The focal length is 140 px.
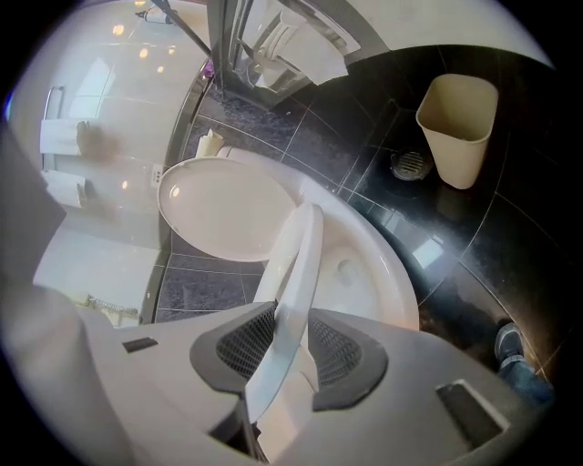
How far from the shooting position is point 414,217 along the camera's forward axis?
45.2 cm

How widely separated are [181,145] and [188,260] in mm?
568

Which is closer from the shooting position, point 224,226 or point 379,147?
point 224,226

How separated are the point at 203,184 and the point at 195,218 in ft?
0.412

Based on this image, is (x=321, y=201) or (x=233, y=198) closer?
(x=321, y=201)

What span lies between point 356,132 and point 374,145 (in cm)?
12.7

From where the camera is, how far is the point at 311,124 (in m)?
0.525

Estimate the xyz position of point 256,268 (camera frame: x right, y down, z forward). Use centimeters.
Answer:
(-23.7, 21.2, 88.7)

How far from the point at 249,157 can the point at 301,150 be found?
30.5 centimetres

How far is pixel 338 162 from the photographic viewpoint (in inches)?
27.46

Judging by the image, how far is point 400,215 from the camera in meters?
0.505

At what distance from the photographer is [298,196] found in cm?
44.7

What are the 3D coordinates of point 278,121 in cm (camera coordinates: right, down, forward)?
(-5.8, -48.7, 47.8)

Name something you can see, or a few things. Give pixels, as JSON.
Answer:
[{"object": "cream tapered plastic bin", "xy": [459, 126]}]

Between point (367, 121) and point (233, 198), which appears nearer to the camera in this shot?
point (233, 198)

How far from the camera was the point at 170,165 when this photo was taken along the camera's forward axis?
41.5 centimetres

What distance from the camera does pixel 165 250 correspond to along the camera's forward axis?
23.47 inches

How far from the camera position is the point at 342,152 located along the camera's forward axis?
2.180ft
